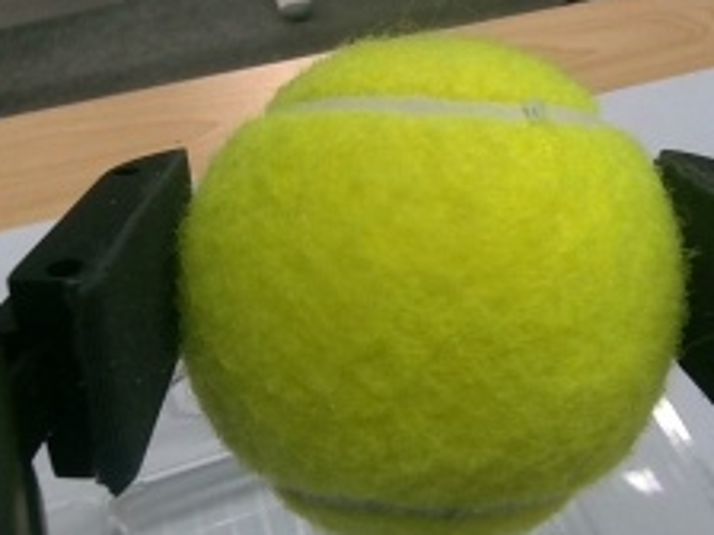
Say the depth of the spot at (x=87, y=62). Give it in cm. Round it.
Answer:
~145 centimeters
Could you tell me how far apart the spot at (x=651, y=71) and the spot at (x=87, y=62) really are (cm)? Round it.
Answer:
~132 centimeters
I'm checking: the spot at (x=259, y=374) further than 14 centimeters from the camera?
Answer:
no
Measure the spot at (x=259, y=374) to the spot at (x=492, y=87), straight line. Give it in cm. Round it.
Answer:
~4 centimeters
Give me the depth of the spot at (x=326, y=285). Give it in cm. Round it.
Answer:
~6 centimeters
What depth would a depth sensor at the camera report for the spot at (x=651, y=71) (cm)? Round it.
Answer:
~41 centimeters
